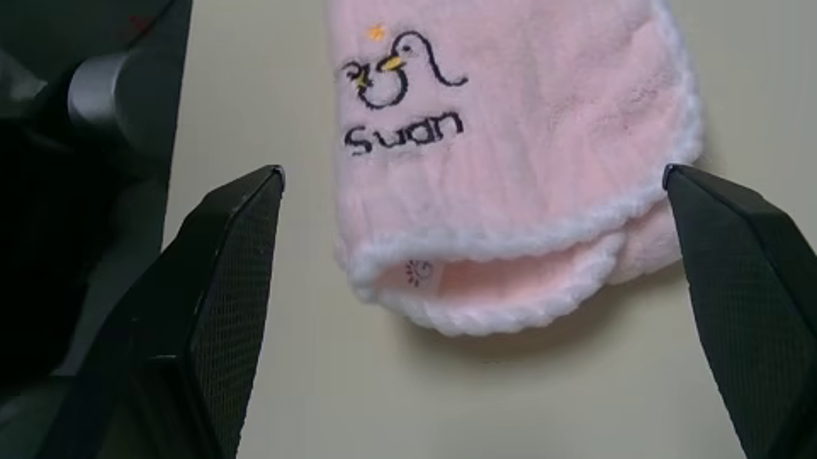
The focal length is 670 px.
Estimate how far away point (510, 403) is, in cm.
22.7
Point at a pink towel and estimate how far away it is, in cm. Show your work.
Pixel: (517, 87)
Edge pixels: (338, 130), (700, 115)
Span in pixels = √((700 − 338)² + (130 − 115)²) = 362 px
True span ≈ 12.8 cm
Depth = focal length × true span ÷ span in pixels = 670 × 12.8 ÷ 362 = 23.7 cm
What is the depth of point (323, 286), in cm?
25.8
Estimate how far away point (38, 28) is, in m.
1.376
